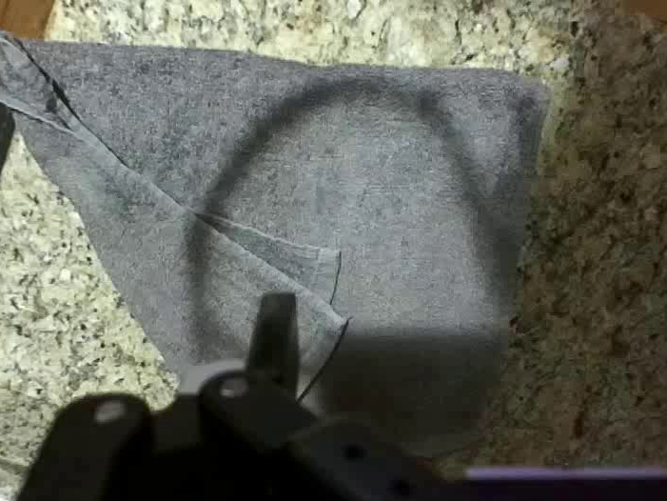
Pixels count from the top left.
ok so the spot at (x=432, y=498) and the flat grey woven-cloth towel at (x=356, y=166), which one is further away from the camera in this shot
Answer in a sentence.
In this photo, of the spot at (x=432, y=498) and the flat grey woven-cloth towel at (x=356, y=166), the more distant one is the flat grey woven-cloth towel at (x=356, y=166).
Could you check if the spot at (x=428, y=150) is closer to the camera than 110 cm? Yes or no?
yes
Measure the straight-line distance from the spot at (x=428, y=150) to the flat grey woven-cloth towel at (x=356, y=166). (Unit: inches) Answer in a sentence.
Taking depth into account, the spot at (x=428, y=150) and the flat grey woven-cloth towel at (x=356, y=166) are 2.1 in apart.
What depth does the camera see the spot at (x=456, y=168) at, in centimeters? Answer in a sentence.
The camera is separated from the spot at (x=456, y=168) by 51.6 cm.
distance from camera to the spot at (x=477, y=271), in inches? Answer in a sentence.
The distance between the lens and the spot at (x=477, y=271) is 21.5 in.
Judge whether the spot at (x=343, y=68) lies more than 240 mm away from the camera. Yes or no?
yes
